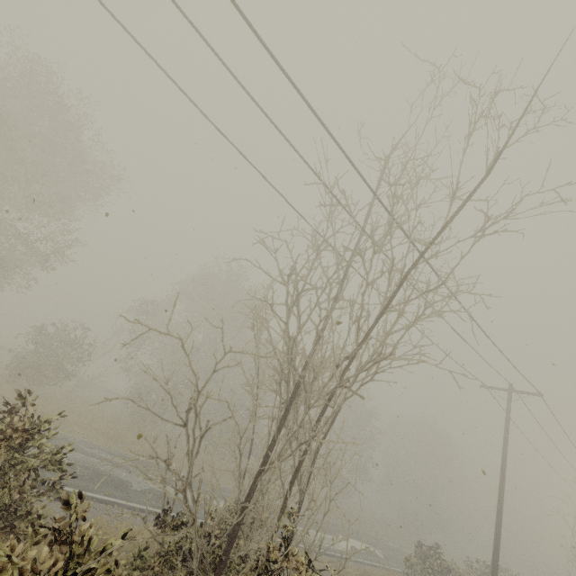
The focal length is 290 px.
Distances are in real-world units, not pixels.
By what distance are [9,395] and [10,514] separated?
1531 cm

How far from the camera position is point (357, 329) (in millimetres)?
6672

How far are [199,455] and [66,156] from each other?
26586 mm

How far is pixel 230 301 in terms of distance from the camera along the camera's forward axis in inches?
1256

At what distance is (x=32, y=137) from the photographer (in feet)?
54.9

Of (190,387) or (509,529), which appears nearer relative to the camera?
(190,387)

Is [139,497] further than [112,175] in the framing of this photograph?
No

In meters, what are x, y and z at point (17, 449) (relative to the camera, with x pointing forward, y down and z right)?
(5.41, 3.04, -5.08)

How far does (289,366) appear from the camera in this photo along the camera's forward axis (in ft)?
23.0

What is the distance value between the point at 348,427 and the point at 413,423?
1742 cm

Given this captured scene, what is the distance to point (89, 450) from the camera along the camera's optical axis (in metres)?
14.6

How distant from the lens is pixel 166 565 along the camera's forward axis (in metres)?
5.68

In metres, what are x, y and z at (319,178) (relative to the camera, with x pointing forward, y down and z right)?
(7.93, -3.01, 0.88)

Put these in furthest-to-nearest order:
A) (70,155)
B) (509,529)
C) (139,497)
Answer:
1. (509,529)
2. (70,155)
3. (139,497)

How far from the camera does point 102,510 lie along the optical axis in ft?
33.5

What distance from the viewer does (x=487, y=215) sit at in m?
6.35

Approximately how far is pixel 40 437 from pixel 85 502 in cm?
498

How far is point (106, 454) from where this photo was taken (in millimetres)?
15328

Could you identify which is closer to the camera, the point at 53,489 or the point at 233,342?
the point at 53,489

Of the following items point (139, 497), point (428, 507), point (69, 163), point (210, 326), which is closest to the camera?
point (139, 497)
